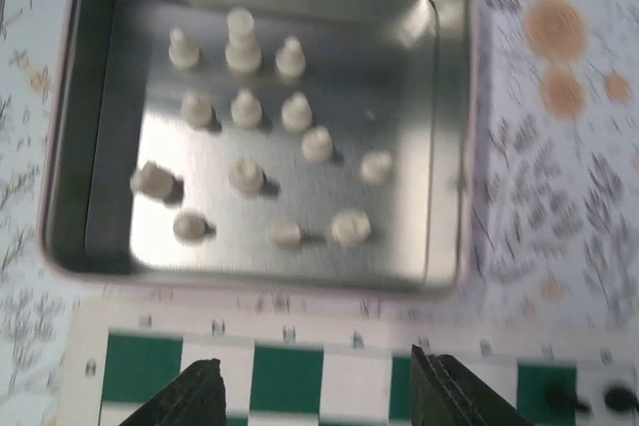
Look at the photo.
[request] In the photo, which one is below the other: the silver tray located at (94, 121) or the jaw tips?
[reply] In the photo, the jaw tips are below the silver tray located at (94, 121).
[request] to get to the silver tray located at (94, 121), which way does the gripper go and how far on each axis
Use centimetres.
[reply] 12.0 centimeters to the left, 1.8 centimeters up and 15.6 centimeters forward from the fingertips.
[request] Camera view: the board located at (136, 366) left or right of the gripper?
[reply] For the board, it's left.
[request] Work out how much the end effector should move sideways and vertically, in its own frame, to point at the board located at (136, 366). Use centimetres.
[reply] The sideways and vertical offset from the gripper's axis to the board located at (136, 366) is 9.7 centimeters to the left and 9.5 centimeters down.
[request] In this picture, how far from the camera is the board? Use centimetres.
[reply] That's 23.2 centimeters.
